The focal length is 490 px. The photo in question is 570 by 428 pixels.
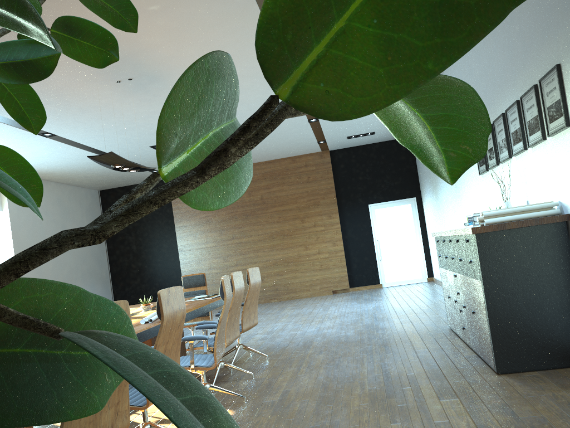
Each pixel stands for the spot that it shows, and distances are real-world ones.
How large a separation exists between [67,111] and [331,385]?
17.9 feet

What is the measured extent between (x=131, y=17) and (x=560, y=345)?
13.0ft

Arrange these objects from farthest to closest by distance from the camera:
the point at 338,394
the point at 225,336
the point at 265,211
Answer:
the point at 265,211 > the point at 225,336 > the point at 338,394

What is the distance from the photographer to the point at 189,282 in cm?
763

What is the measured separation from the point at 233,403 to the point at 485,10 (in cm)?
440

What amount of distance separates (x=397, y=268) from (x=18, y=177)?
12.1 metres

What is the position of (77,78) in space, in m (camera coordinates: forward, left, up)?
(6.04, 2.55, 1.93)

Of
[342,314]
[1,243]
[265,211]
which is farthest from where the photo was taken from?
[265,211]

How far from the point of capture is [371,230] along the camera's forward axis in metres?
12.7

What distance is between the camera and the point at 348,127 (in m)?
10.6

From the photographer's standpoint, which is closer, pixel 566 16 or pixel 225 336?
pixel 566 16

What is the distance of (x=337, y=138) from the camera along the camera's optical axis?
11.5 meters

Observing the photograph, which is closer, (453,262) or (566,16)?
(566,16)

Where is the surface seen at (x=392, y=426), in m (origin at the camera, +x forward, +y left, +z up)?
(3.30, -0.72, -1.26)

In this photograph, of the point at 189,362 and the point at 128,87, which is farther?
the point at 128,87

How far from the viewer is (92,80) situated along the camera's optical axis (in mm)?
6158

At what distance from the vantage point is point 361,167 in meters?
12.8

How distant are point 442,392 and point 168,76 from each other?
496 cm

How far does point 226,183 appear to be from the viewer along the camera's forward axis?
0.42 m

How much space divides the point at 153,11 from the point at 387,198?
29.2ft

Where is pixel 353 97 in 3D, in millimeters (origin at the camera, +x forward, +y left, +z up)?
(322, -45, 91)

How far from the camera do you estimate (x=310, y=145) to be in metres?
11.9

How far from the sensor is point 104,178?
12301 millimetres
